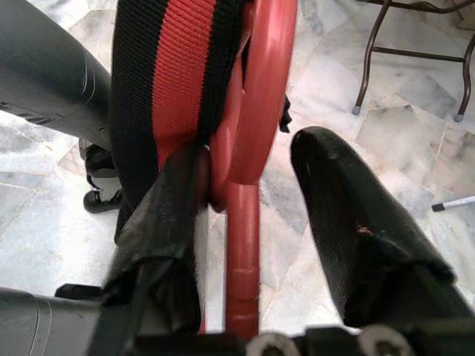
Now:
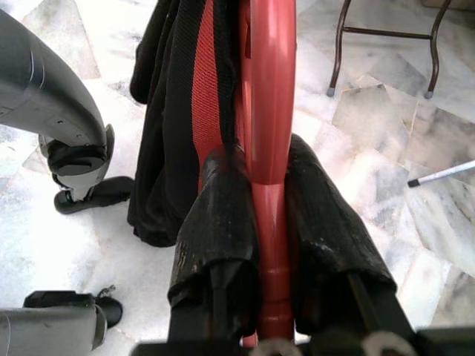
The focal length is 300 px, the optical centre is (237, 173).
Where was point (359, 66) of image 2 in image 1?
[387, 86]
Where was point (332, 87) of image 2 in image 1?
[358, 106]
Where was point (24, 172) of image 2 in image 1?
[58, 170]
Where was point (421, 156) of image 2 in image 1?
[447, 180]
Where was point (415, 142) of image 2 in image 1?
[442, 165]
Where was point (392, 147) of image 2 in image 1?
[417, 169]
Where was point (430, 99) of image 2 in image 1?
[460, 122]
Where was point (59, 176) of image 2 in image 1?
[92, 178]
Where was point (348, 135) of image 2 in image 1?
[372, 154]
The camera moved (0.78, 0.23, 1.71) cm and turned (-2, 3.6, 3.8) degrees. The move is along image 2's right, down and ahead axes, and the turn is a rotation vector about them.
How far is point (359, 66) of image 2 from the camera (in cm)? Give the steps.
In image 1: (387, 86)
Lens distortion: small
With the camera's turn undone = (387, 86) rotated by (2, -3.6, -3.8) degrees = (359, 68)
Shift in y = 68 − 66 = 2 px, too small to triangulate
Estimated depth ≈ 118.2 cm
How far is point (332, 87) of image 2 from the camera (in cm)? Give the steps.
In image 1: (358, 106)
Lens distortion: small
With the camera's turn undone = (358, 106) rotated by (2, -3.6, -3.8) degrees = (333, 89)
Shift in y = 89 − 87 = 2 px, too small to triangulate
Estimated depth ≈ 106.4 cm
